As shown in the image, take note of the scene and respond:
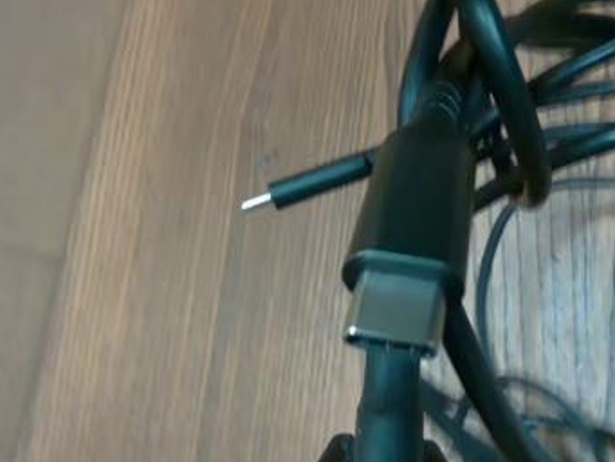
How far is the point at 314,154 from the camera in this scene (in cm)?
35.9

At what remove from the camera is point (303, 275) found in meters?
0.34

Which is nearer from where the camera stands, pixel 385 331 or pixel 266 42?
pixel 385 331

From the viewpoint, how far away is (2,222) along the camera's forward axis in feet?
1.44

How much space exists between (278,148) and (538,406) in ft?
0.72

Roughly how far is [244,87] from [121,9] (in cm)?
18.4

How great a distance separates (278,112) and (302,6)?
8.0 centimetres

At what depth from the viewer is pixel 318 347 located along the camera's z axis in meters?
0.31

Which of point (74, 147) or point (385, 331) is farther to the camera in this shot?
point (74, 147)

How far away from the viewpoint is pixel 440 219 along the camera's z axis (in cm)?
7.9

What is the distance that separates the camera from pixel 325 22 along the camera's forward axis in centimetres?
39.1

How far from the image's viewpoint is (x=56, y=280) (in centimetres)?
46.1

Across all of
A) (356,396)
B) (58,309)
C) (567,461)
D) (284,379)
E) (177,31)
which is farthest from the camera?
(177,31)

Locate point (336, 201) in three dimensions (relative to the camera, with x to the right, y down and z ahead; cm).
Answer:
(1.8, -1.7, 33.9)

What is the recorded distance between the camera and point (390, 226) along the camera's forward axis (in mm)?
78

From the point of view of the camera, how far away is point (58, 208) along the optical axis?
47.1cm

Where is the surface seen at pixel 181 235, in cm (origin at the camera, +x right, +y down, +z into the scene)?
(-8.1, 0.4, 40.3)

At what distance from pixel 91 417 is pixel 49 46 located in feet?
0.91

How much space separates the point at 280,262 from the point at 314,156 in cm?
6.7

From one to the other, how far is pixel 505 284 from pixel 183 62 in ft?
1.01

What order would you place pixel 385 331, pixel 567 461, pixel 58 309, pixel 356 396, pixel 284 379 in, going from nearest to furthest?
pixel 385 331 < pixel 567 461 < pixel 356 396 < pixel 284 379 < pixel 58 309

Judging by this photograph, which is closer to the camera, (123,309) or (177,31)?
(123,309)

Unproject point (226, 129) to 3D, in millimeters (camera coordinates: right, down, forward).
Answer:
(-52, -68, 410)
